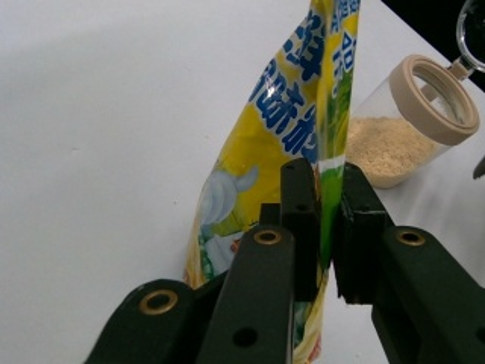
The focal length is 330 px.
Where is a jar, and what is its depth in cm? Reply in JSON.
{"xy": [416, 117], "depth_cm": 23.9}
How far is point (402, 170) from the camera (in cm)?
28.1
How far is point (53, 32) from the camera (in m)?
0.231
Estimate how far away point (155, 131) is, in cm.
23.1
